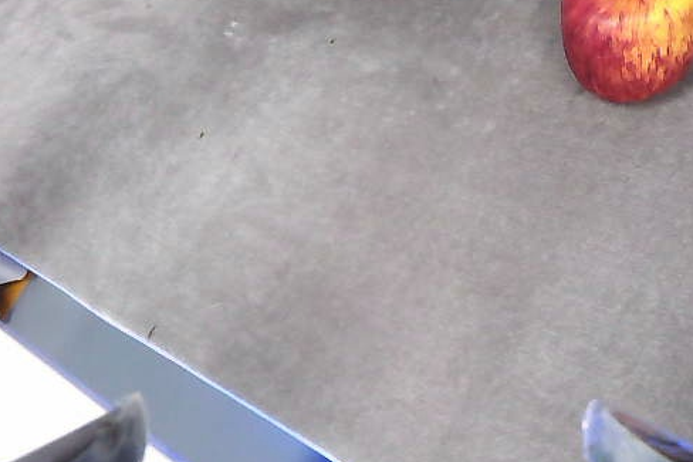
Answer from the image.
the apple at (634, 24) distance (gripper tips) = 26.6 cm
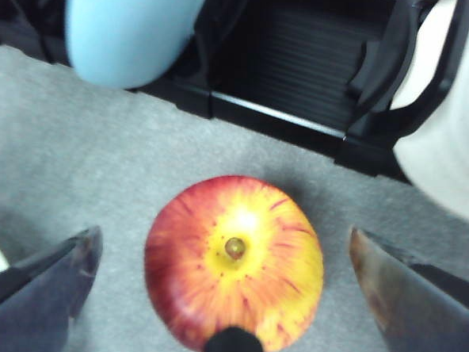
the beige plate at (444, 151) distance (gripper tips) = 9.7 cm
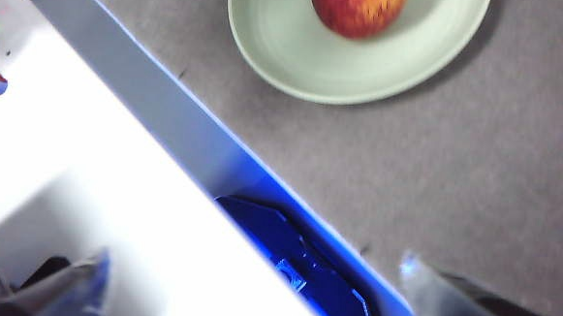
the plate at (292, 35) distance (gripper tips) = 27.5 cm
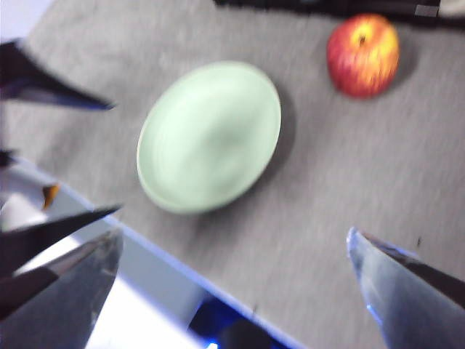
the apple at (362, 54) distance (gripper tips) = 25.5 cm
